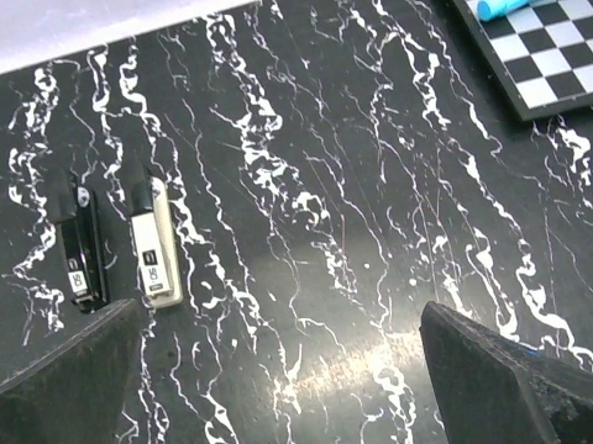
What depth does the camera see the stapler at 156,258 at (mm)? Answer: 467 mm
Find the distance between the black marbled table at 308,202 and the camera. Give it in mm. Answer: 536 mm
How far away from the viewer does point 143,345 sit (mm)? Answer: 469 mm
